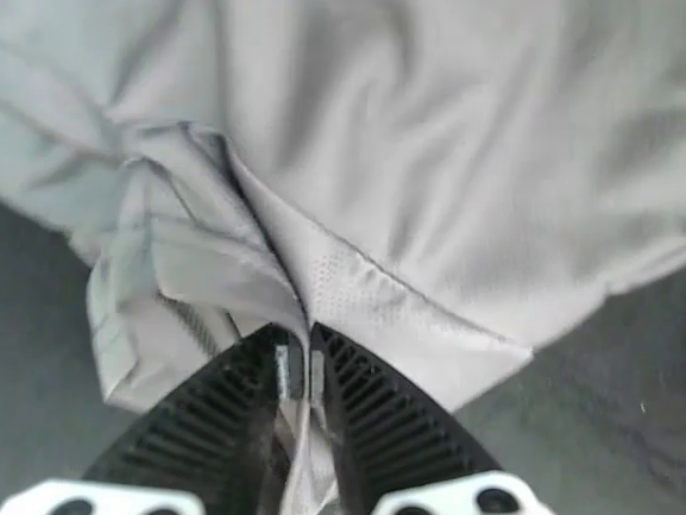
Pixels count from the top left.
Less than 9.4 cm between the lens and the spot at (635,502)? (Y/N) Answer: N
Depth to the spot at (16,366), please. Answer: It's roughly 19.5 cm from the lens.
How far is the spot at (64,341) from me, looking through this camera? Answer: 18.9 cm from the camera.
